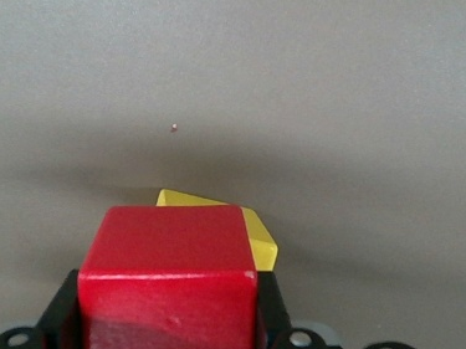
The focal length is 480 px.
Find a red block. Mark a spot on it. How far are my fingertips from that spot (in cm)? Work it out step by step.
Where the fingertips would meet: pixel (171, 296), depth ≈ 16.4 cm
Red block: pixel (168, 282), depth ≈ 13.0 cm
Ahead = object depth - fingertip depth = 13.0 - 16.4 = -3.4 cm
Right of the fingertips ≈ 0.1 cm
Down from the fingertips ≈ -1.7 cm
Straight-line distance = √(ahead² + right² + down²) = √((-3.4)² + 0.1² + (-1.7)²) = 3.8 cm
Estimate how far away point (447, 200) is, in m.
0.25
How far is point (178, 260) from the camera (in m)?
0.14
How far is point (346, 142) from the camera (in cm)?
24.4
